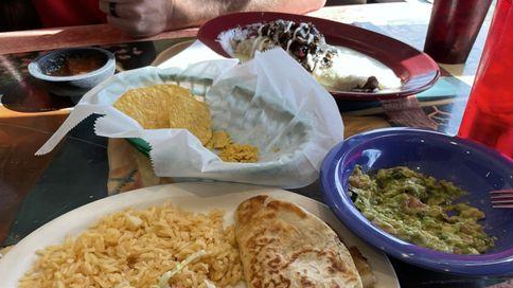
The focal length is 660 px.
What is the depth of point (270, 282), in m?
0.503
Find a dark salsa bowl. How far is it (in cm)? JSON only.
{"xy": [72, 70], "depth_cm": 72.8}
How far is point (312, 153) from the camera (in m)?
0.603
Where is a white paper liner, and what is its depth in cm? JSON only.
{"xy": [234, 108], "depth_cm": 69.1}
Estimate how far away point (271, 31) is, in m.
0.822
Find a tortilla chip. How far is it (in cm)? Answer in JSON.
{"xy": [146, 106], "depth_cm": 64.7}
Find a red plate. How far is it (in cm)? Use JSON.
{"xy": [348, 37], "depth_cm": 86.6}
